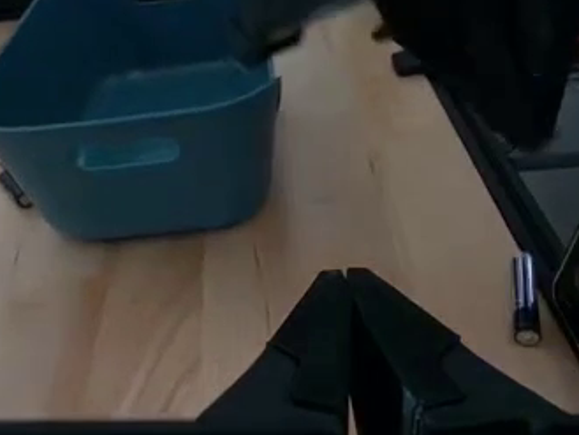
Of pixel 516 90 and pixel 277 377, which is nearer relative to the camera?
pixel 277 377

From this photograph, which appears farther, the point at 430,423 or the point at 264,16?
the point at 264,16

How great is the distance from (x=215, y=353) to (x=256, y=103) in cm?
10.7

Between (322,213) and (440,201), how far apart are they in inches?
2.47

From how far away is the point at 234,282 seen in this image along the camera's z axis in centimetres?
26.9

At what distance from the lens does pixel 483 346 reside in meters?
0.23

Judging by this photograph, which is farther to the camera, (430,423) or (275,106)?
(275,106)

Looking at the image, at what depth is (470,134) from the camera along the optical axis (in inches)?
13.46

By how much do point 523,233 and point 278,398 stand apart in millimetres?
243

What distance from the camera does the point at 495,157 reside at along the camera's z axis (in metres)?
0.32

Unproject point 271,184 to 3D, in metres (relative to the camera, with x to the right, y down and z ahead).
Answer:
(-0.010, -0.019, 0.322)

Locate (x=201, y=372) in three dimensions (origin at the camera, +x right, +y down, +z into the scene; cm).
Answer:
(-3.6, 6.3, 23.4)

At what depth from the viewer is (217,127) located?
0.24 meters

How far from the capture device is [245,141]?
0.26 metres

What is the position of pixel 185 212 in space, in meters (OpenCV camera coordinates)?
(-0.051, -0.003, 0.277)

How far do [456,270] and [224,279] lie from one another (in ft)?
0.35

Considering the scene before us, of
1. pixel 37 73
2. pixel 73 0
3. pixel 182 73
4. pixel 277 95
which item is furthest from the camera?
pixel 182 73

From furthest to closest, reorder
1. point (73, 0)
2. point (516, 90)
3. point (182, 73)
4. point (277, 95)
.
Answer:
point (182, 73), point (73, 0), point (277, 95), point (516, 90)

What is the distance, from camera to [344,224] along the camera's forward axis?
29.4cm

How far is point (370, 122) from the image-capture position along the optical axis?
1.189 ft

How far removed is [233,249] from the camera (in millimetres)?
286

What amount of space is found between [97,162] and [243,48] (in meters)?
0.09

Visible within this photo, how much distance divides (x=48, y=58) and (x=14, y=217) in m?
0.10
